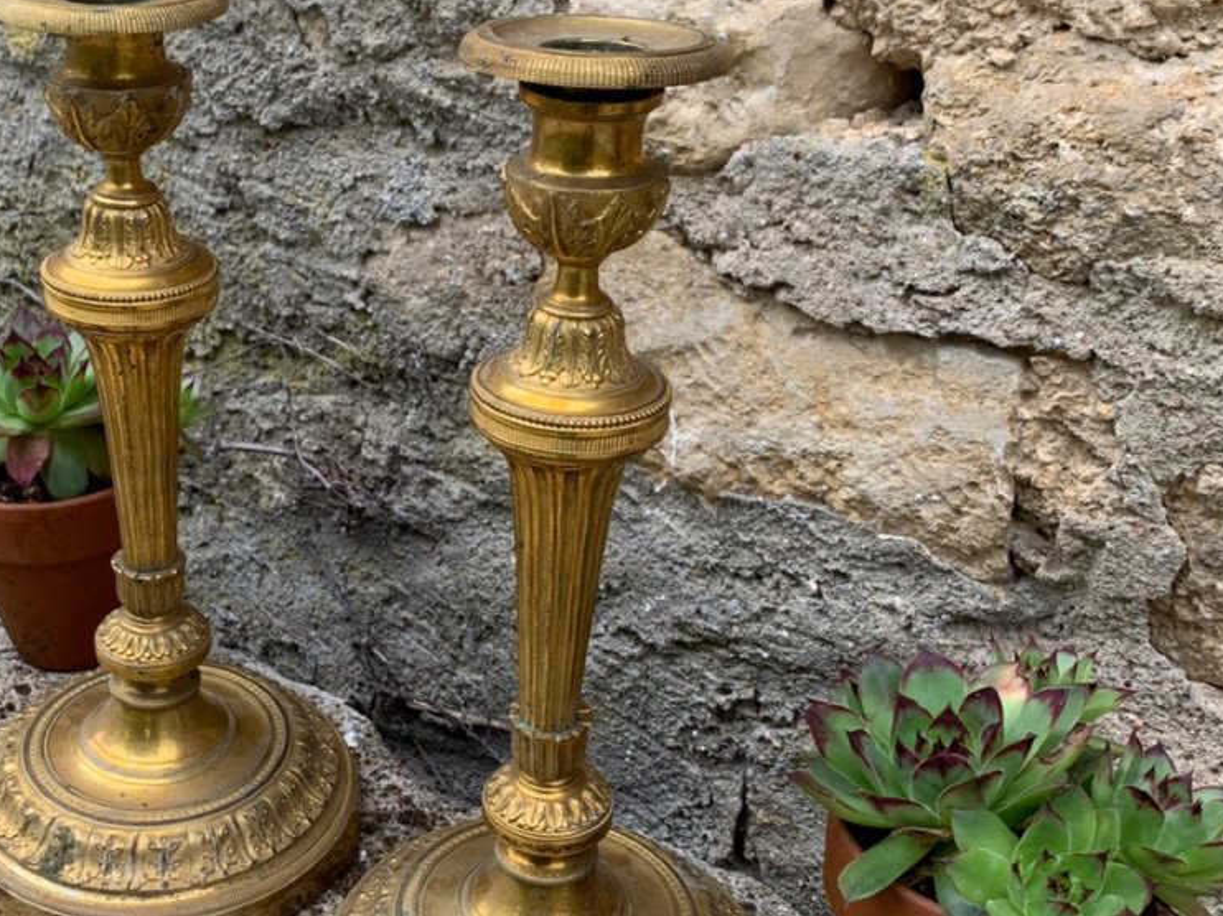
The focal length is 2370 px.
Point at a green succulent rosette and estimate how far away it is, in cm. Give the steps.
Pixel: (943, 748)
Endpoints: (816, 801), (1110, 689)
Apparent size = √((1110 - 816)² + (801 - 689)²) = 315 px
True size ≈ 8.3 cm
Distance from the camera = focal length · true size / apparent size = 2370 · 8.3 / 315 = 62.4 cm
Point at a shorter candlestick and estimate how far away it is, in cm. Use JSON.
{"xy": [544, 893], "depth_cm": 66.3}
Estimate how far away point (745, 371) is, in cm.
74.5
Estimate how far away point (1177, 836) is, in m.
0.601
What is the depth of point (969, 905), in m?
0.603
